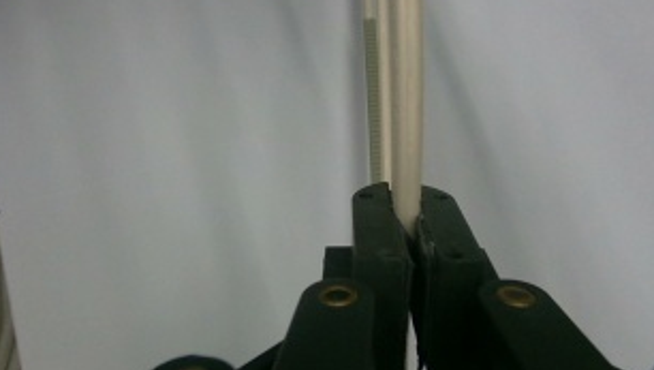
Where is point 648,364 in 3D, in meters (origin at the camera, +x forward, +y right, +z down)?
(0.183, 0.135, 0.075)

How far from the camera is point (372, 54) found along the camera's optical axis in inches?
9.02

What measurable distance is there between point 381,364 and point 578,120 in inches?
7.59

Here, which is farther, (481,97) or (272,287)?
(481,97)

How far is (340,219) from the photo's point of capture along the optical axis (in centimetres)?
20.8

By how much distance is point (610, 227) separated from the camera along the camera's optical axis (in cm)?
20.1

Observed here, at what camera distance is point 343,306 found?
0.07 m

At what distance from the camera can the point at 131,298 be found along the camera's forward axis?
0.659ft

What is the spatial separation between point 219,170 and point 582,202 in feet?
0.55

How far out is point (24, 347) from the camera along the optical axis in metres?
0.20

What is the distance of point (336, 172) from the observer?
21.4cm

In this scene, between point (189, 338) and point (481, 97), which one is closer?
point (189, 338)

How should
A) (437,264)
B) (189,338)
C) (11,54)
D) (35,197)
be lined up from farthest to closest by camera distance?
(11,54) > (35,197) > (189,338) > (437,264)

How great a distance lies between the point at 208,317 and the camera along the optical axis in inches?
7.75

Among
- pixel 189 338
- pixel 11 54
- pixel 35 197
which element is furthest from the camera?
pixel 11 54

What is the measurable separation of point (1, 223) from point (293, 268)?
0.13 m

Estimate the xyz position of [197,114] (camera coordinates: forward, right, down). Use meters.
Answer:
(0.226, -0.061, -0.033)

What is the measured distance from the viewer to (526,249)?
0.656 ft

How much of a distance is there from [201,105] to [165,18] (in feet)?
0.18

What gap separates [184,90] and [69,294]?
10.4 centimetres

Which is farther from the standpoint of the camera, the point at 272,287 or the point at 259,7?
the point at 259,7

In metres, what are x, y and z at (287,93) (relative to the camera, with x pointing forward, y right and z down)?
(0.228, -0.019, -0.044)

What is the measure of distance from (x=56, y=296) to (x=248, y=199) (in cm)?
8.9
